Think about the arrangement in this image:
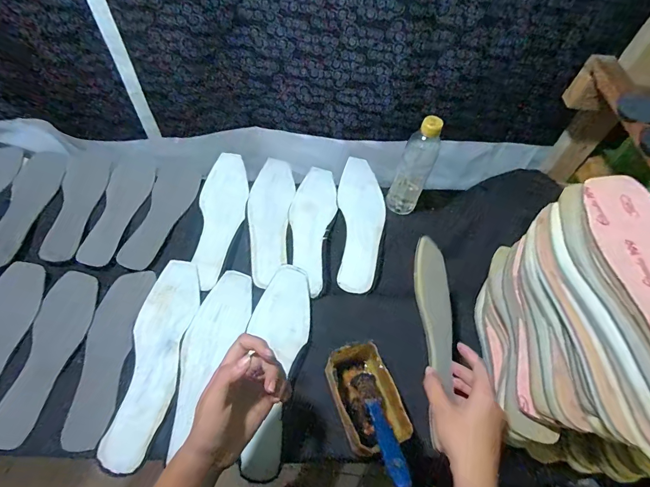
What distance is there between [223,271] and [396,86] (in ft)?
1.608

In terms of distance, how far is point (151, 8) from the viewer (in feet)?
1.953

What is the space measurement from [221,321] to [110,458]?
0.688 feet

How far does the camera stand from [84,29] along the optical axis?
626mm

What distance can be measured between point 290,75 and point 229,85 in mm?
132

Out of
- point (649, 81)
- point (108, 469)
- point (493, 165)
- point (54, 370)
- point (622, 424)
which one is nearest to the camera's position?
point (622, 424)

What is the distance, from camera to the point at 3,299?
1.733 feet

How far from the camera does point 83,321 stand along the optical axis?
518 millimetres

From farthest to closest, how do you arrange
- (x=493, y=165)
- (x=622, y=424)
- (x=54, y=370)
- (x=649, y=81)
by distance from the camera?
(x=493, y=165) > (x=649, y=81) > (x=54, y=370) > (x=622, y=424)

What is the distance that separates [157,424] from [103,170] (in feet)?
1.568

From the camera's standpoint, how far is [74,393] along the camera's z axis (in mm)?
472

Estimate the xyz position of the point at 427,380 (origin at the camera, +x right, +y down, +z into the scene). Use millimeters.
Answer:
(111, 149, 389)

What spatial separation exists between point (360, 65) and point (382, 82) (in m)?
0.057

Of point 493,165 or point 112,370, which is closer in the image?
point 112,370

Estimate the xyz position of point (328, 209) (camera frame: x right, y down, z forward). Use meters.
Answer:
(0.005, -0.063, 0.657)

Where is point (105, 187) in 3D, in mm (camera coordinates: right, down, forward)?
(-408, -104, 650)

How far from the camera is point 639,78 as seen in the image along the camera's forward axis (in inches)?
24.19

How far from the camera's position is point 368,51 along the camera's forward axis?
666 mm

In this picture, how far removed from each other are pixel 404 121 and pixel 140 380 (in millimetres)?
680

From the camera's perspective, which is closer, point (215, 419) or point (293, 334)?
point (215, 419)

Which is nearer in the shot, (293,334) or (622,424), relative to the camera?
(622,424)

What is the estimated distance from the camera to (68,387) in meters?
0.476

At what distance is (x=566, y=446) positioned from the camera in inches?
17.25
